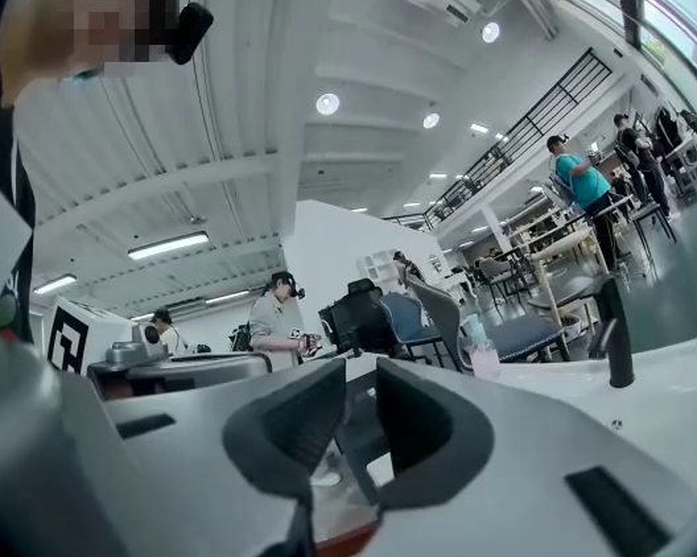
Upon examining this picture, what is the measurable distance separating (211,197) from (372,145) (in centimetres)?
540.5

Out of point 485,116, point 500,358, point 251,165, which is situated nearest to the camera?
point 500,358

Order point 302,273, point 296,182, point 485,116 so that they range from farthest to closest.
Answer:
point 485,116 > point 302,273 > point 296,182

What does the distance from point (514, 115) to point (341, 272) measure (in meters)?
5.901

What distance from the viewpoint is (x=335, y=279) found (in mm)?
3493

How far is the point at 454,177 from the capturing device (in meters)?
5.839

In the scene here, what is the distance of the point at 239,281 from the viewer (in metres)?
4.366

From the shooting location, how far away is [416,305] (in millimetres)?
1698

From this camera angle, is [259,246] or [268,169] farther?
[259,246]

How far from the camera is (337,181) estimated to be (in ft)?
21.292

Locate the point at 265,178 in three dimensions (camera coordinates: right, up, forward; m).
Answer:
(-1.011, 1.188, 2.151)

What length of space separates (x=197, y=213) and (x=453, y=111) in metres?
6.747

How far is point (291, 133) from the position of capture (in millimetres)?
1475

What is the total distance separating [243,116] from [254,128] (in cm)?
16.2

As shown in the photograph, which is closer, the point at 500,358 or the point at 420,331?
the point at 500,358

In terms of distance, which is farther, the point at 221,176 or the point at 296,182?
the point at 296,182

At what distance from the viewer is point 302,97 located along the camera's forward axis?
1161mm

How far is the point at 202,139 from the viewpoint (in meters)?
1.307

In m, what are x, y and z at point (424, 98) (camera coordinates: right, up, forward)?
(2.121, 5.089, 4.145)

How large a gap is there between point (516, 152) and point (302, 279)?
5.958 metres

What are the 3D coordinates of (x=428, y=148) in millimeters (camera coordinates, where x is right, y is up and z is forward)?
(2652, 4322, 5558)

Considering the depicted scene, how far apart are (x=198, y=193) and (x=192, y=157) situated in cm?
55.0

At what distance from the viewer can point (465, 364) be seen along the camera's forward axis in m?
0.601
